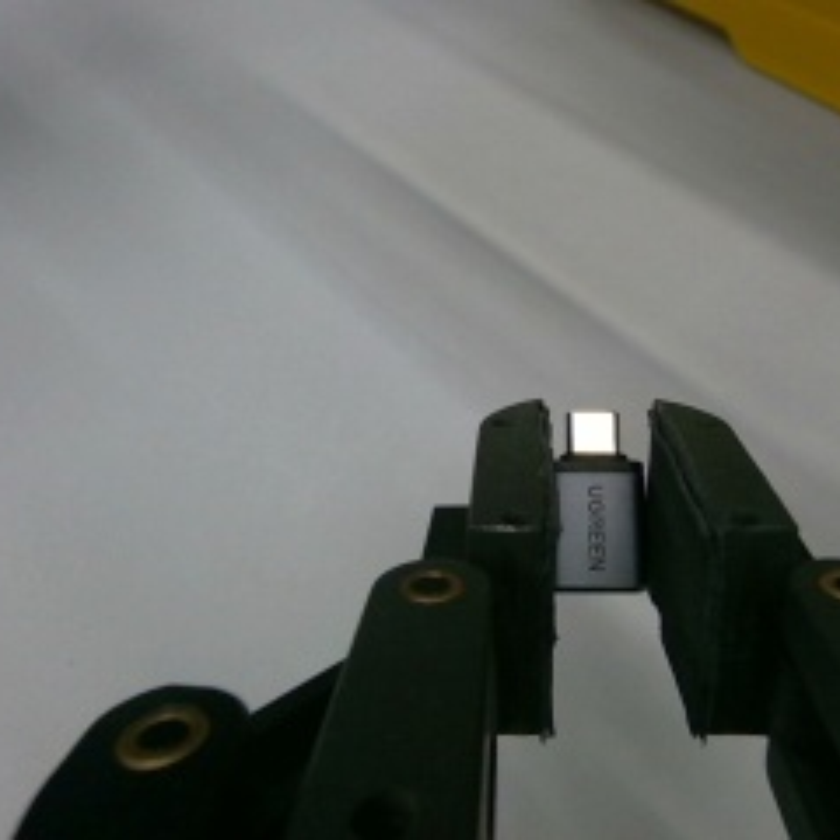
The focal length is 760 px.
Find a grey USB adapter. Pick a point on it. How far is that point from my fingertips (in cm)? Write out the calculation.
Where the fingertips would meet: pixel (594, 463), depth ≈ 11.2 cm
Grey USB adapter: pixel (600, 481), depth ≈ 8.9 cm
Forward = object depth − fingertip depth = 8.9 − 11.2 = -2.3 cm
Right of the fingertips ≈ -0.1 cm
Down from the fingertips ≈ 0.1 cm
Straight-line distance = √(forward² + right² + down²) = √((-2.3)² + (-0.1)² + 0.1²) = 2.3 cm
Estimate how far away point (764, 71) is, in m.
0.22
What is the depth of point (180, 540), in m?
0.16
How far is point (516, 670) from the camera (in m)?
0.08
